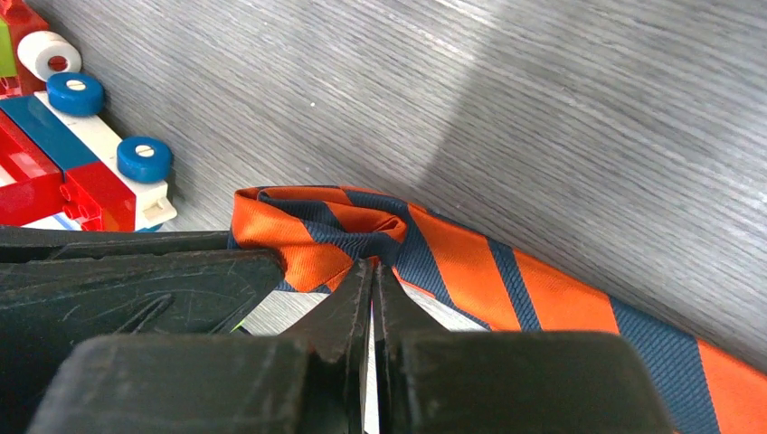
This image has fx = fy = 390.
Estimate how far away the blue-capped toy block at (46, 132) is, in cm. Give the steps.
True size ≈ 2.0 cm
Edges: (35, 144), (59, 120)
Size in pixels = √((59 - 35)² + (144 - 120)²) = 34 px
Distance from the camera = focal length · true size / size in pixels = 390 · 2.0 / 34 = 22.9 cm
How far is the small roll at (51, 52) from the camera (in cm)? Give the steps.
True size ≈ 2.6 cm
Edges: (33, 73), (64, 39)
Size in pixels = √((64 - 33)² + (73 - 39)²) = 46 px
Distance from the camera = focal length · true size / size in pixels = 390 · 2.6 / 46 = 22.0 cm
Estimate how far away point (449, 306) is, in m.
0.16
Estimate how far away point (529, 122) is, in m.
0.12
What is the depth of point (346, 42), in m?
0.14
